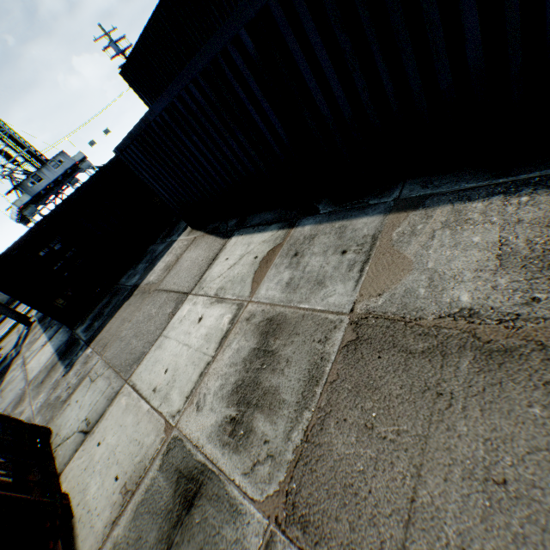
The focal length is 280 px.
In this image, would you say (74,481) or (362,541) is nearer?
(362,541)

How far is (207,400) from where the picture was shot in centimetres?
369

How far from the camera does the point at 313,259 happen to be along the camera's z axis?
4309 mm

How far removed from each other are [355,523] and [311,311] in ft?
6.89

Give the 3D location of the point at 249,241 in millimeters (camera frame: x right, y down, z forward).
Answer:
(-558, -747, 6055)

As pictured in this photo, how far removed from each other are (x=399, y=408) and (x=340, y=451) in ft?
2.05

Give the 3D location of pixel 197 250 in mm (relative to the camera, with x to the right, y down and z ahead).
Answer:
(-2143, -675, 7578)

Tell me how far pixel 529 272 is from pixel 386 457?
2006mm

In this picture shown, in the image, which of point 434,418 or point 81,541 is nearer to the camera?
point 434,418

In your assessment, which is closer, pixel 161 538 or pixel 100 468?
pixel 161 538

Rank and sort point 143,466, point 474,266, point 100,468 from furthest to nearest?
1. point 100,468
2. point 143,466
3. point 474,266

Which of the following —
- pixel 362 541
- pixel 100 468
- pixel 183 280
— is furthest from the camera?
pixel 183 280

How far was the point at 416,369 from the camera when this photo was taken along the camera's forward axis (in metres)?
2.44

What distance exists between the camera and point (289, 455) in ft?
8.55

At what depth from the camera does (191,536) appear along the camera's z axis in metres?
2.65

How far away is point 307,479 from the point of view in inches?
94.0

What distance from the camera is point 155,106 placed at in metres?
5.62

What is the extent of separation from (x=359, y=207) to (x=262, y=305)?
2.24 metres

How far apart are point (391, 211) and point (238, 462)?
3.70 m

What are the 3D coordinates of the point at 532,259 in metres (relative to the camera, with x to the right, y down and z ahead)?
(2.31, -0.13, 2.46)

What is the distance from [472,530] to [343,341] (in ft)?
5.46

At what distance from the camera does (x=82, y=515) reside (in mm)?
3668

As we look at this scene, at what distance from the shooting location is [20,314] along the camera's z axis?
1627cm
